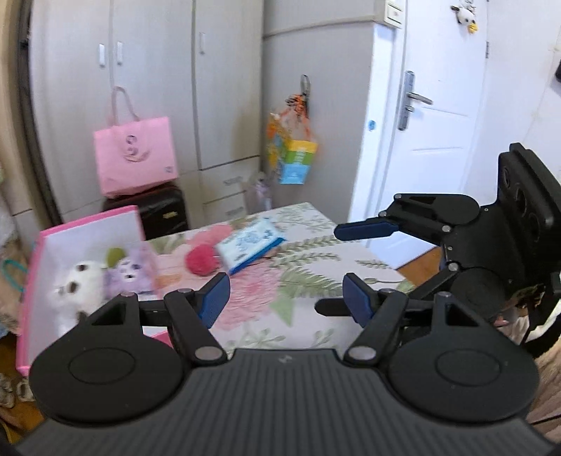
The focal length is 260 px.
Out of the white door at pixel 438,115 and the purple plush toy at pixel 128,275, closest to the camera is the purple plush toy.
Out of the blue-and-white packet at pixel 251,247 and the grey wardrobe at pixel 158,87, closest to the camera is the blue-and-white packet.
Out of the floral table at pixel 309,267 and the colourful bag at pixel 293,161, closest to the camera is the floral table.
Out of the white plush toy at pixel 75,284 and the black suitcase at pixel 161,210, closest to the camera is the white plush toy.
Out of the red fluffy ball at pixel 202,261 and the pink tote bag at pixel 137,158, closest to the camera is the red fluffy ball.
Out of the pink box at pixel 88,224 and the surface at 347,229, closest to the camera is the surface at 347,229.
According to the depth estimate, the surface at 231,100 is forty-four inches from the camera.
